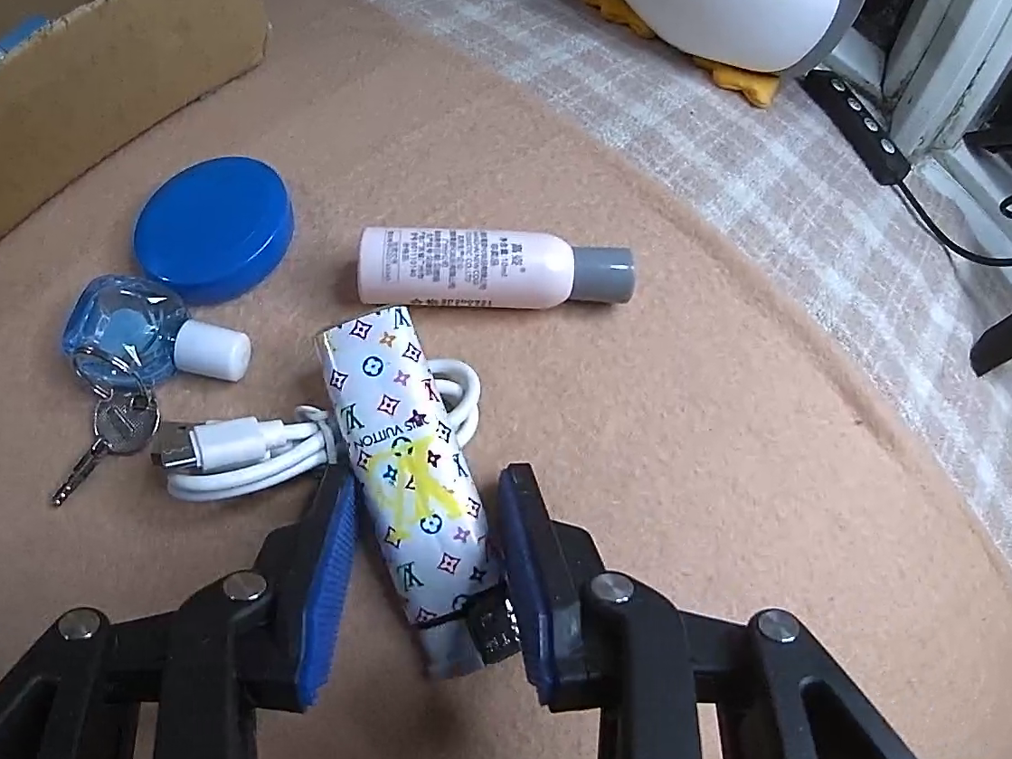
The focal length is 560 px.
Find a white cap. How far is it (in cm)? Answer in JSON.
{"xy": [210, 351], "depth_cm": 13.3}
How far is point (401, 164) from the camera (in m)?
0.177
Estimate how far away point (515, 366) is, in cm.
14.1
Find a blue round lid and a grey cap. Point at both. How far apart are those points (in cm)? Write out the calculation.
Blue round lid: at (215, 229), depth ≈ 15.0 cm
Grey cap: at (602, 270), depth ≈ 13.8 cm
Offset across the image ≈ 10.6 cm
Depth offset = 15.0 − 13.8 = 1.2 cm
Straight-line distance = √(offset across the image² + depth offset²) = √(10.6² + 1.2²) = 10.7 cm
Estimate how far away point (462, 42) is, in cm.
21.5
